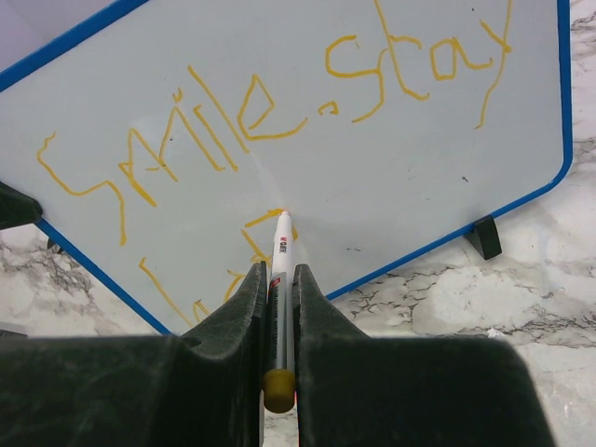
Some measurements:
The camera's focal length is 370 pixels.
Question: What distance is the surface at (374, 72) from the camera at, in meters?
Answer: 0.19

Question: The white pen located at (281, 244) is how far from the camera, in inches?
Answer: 7

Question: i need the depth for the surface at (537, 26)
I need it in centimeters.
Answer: 19

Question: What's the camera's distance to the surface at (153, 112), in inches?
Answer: 7

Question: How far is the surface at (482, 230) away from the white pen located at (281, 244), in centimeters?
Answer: 15

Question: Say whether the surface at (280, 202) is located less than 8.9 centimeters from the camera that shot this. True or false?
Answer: false

